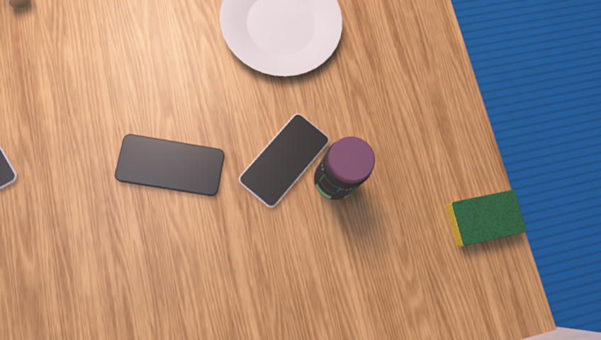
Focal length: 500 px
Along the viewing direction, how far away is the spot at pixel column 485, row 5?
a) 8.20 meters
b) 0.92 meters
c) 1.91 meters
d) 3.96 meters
c
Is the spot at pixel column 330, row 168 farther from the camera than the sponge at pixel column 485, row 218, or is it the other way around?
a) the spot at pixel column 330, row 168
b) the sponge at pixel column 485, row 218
b
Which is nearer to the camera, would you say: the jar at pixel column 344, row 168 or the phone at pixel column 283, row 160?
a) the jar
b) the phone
a
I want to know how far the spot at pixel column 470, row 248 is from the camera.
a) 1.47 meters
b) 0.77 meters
b
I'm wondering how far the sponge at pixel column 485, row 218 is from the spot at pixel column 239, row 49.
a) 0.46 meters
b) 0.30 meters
a
